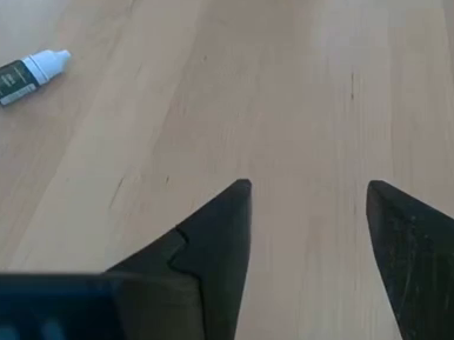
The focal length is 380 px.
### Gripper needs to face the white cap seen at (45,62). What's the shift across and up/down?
14.3 centimetres left and 2.3 centimetres up

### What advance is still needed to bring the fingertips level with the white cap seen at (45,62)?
12.7 centimetres

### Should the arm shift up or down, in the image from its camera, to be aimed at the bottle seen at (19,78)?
up

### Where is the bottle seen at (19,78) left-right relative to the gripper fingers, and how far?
15.4 centimetres left

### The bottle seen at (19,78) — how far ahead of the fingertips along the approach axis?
11.6 centimetres

